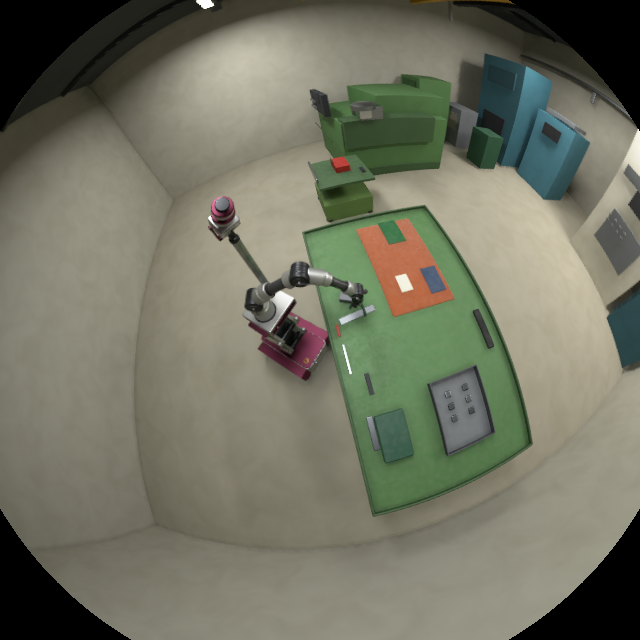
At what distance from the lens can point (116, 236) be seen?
2.66 m

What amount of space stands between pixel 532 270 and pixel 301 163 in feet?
15.44

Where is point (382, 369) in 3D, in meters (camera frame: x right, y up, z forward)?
(0.387, -0.307, 1.328)

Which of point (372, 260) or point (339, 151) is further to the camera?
point (339, 151)

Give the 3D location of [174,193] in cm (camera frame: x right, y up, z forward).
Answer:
(-390.6, 339.6, 444.6)

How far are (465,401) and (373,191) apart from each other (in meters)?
3.33

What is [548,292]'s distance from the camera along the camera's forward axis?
2.01 m

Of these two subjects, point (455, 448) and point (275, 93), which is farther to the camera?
point (275, 93)

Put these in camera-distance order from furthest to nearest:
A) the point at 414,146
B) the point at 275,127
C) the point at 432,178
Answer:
the point at 275,127
the point at 432,178
the point at 414,146

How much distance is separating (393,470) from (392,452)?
0.477 feet

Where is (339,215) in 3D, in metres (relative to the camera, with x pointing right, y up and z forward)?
(0.279, 1.493, 2.954)

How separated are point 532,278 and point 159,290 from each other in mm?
5991

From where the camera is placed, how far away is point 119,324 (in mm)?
2602

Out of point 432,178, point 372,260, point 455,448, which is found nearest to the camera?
point 455,448

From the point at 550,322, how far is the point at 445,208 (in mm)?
2323

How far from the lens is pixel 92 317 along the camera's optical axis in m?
2.06

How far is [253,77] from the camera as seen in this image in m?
2.46

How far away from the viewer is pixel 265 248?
305.6 centimetres

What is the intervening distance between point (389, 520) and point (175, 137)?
24.614ft

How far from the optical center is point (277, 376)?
2311mm

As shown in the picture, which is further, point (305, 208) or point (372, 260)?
point (305, 208)

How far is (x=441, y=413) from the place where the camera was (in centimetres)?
114.3

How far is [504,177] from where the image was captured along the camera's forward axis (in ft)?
9.86
